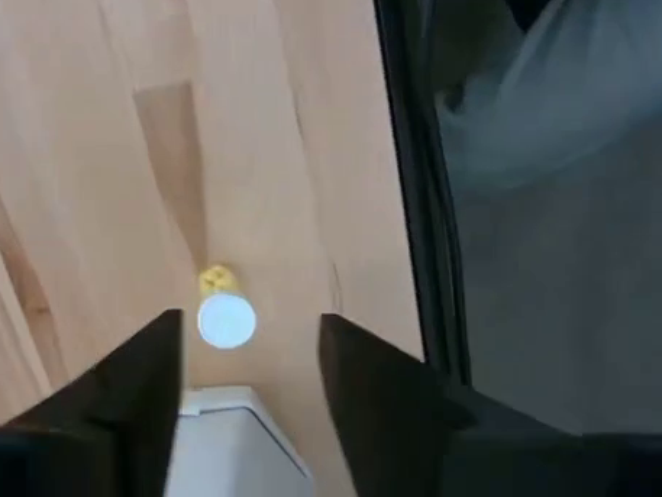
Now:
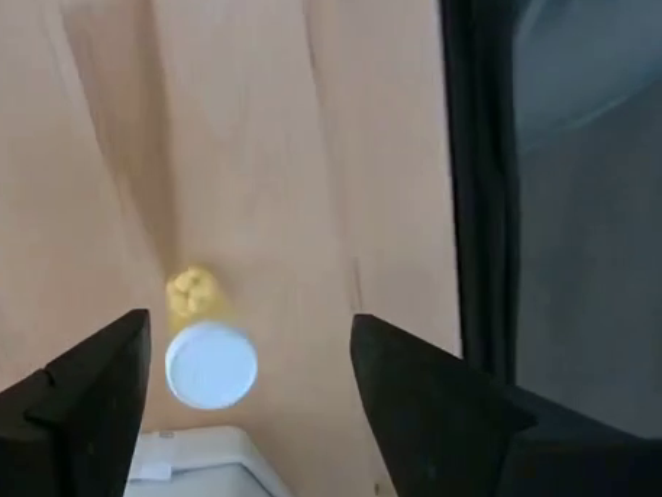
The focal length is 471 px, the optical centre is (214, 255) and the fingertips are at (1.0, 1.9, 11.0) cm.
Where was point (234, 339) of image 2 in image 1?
[245, 309]
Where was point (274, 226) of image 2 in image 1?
[274, 237]
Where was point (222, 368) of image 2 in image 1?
[233, 319]
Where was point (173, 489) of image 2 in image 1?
[200, 423]
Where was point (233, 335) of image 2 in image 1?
[244, 307]
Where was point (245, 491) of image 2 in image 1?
[251, 427]
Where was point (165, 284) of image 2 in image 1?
[198, 276]
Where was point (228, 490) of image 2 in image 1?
[239, 425]
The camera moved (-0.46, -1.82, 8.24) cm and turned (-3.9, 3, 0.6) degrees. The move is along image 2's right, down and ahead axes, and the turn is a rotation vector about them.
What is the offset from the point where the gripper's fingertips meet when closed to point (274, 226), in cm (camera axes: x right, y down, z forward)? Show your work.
Same point in image 1: (274, 237)
Lens distortion: small
With the camera's turn undone = (274, 237) rotated by (3.9, -3, -0.6) degrees = (249, 204)
Parallax in x = 249 - 274 = -25 px
Pixels from centre = 249 - 214 = 35 px
Depth = (focal length * move right - pixels from centre * move ahead) / parallax = (471 * (-0.46) - 35 * 8.24) / (-25) = (-216.66 - 288.4) / (-25) = -505.06 / (-25) = 20.2 cm
Right of the camera = (x - centre x) * depth / focal length = (274 - 214) * 20.2 / 471 = 2.6 cm
Down from the camera = (y - centre y) * depth / focal length = (226 - 255) * 20.2 / 471 = -1.2 cm
Offset = (right, down, depth) - fingertips = (2.6, -1.2, 20.2) - (1.0, 1.9, 11.0) = (1.6, -3.1, 9.2) cm
If I closed now, would that point be between the fingertips? no
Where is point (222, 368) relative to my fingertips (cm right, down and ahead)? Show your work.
Same point in image 1: (233, 319)
Lens distortion: small
With the camera's turn undone = (233, 319) rotated by (3.9, -3, -0.6) degrees = (209, 286)
Parallax in y = 286 - 368 = -82 px
Pixels from centre = 286 - 255 = 31 px
Depth = (focal length * move down - pixels from centre * move ahead) / parallax = (471 * (-1.82) - 31 * 8.24) / (-82) = (-857.22 - 255.44) / (-82) = -1112.66 / (-82) = 13.6 cm
Right of the camera = (x - centre x) * depth / focal length = (222 - 214) * 13.6 / 471 = 0.2 cm
Down from the camera = (y - centre y) * depth / focal length = (368 - 255) * 13.6 / 471 = 3.3 cm
Offset = (right, down, depth) - fingertips = (0.2, 3.3, 13.6) - (1.0, 1.9, 11.0) = (-0.8, 1.4, 2.6) cm
If I closed now, would that point be between the fingertips? no
